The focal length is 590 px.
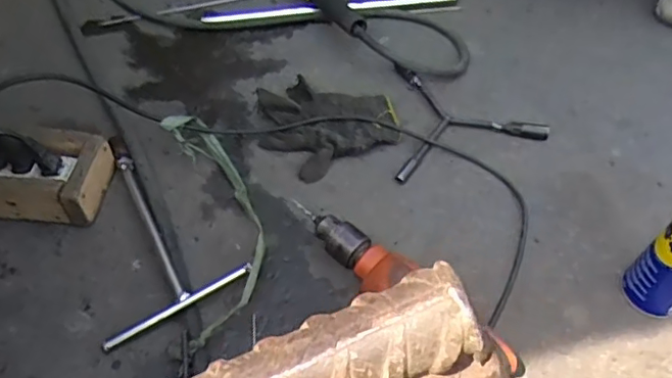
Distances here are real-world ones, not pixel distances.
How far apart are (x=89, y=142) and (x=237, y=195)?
0.565 ft

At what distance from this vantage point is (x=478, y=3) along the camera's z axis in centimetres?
87.1

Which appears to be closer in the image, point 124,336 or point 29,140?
point 124,336

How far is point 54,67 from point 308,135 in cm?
34.7

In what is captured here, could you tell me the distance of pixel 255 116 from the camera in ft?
2.444

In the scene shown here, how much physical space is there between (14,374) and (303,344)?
1.682 ft

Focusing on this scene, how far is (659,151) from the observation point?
76.9cm

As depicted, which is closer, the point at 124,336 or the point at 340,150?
the point at 124,336

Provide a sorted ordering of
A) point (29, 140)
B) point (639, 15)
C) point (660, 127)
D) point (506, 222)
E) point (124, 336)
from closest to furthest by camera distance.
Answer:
point (124, 336)
point (29, 140)
point (506, 222)
point (660, 127)
point (639, 15)

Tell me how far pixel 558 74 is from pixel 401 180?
292 mm

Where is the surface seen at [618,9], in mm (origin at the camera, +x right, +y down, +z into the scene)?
(428, -272, 897)

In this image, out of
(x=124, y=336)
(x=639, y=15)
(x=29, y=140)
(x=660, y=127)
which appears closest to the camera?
(x=124, y=336)

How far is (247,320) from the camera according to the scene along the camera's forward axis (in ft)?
1.984

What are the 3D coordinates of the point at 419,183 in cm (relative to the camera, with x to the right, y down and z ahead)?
(10.0, -0.7, 71.3)

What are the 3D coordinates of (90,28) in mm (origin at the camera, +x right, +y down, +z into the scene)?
(-346, -226, 829)

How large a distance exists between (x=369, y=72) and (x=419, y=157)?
6.65 inches

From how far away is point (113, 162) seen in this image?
2.222 feet

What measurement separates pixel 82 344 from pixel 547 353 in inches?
18.24

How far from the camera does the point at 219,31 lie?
83.3 cm

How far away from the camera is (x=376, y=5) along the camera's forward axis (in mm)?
871

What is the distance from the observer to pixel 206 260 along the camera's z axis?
649 millimetres

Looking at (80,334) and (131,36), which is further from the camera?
(131,36)

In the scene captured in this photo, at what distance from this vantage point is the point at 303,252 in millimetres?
648
